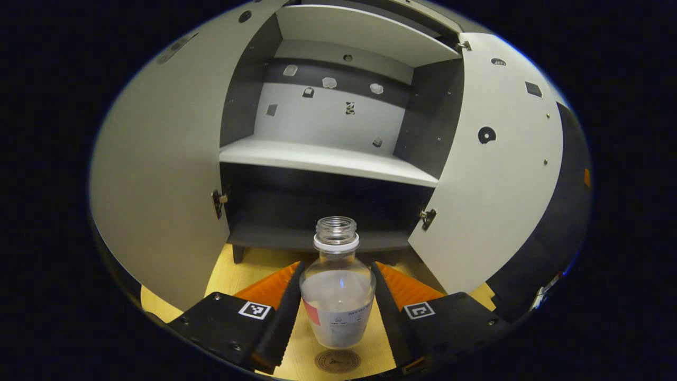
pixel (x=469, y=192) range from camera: 0.25m
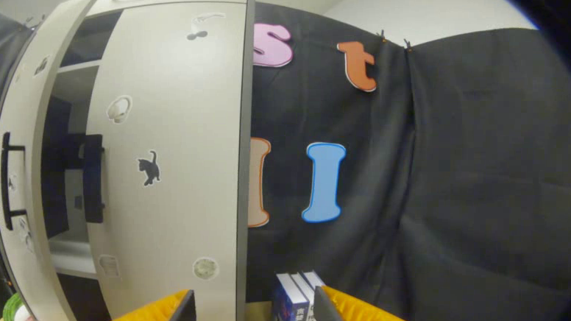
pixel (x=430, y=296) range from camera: 0.67m
